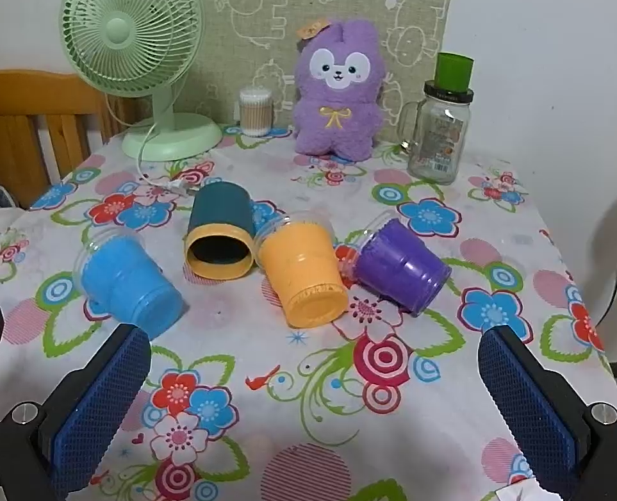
Looking at this photo, what's the depth of the surface at [76, 462], in centimetres? No need to be exact.
Answer: ~7 cm
Quick one: depth of the surface at [419, 175], in centimetres? No need to be exact.
Answer: ~57 cm
Tell me the distance from the camera to the surface at [561, 14]. In centimetres, please. No need to be exact.
Answer: ~48 cm
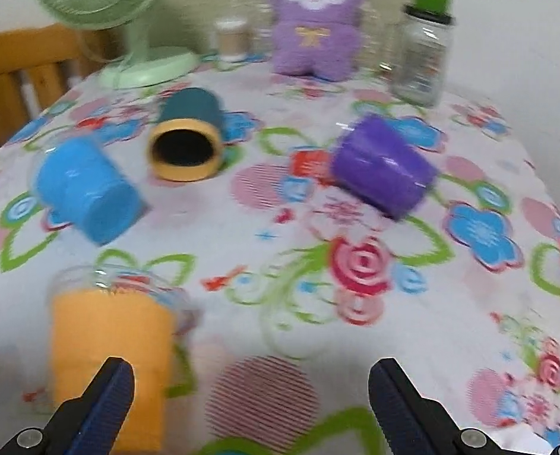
Looking at this photo, what's the depth of the surface at [59, 38], in centimetres? No need to be exact.
Answer: ~58 cm
Quick one: depth of the surface at [341, 375], in centimetres? No need to be exact.
Answer: ~20 cm
Tell me the distance from the camera to the surface at [259, 189]. In centimetres, please. No need to be exact.
Answer: ~32 cm
